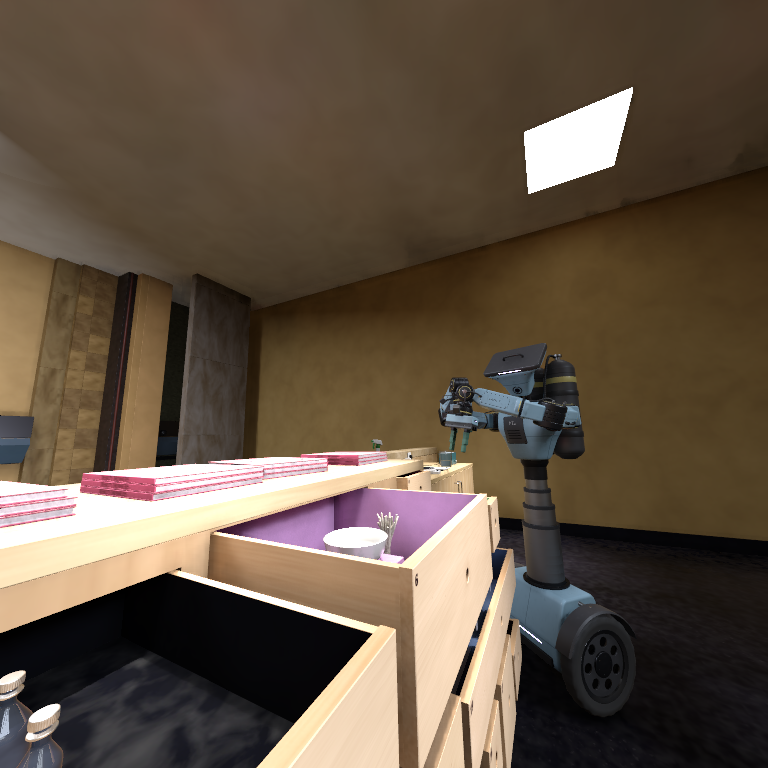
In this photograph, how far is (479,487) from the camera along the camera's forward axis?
12.223 feet

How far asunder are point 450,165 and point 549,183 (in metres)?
1.033

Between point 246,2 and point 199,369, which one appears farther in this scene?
point 199,369

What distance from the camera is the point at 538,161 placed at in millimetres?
2831

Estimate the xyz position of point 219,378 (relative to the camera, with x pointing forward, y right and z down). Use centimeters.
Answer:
(479.8, -251.6, -8.4)

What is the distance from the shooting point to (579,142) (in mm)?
2655

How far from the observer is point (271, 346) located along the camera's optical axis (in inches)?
222.93

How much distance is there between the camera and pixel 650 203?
3.348m

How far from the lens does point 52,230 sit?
143.67 inches

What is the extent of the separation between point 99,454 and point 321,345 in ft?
10.935

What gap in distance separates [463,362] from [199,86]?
3459mm

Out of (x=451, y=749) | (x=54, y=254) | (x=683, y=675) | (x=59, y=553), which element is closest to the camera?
(x=59, y=553)

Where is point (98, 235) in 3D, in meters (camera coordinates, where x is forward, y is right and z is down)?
(3.754, -3.417, -1.777)

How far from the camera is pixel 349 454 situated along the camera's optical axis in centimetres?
113.0

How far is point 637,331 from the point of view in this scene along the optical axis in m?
3.242

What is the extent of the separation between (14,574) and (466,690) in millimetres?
593

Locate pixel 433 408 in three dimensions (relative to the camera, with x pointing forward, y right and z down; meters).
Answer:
(4.120, 0.650, 0.322)

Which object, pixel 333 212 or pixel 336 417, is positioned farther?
pixel 336 417

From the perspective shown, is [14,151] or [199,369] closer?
[14,151]

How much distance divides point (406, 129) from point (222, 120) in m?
1.442

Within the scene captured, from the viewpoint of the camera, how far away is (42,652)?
1.255 feet

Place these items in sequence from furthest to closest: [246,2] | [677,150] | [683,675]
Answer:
[677,150]
[246,2]
[683,675]

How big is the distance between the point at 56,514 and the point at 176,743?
0.307 meters
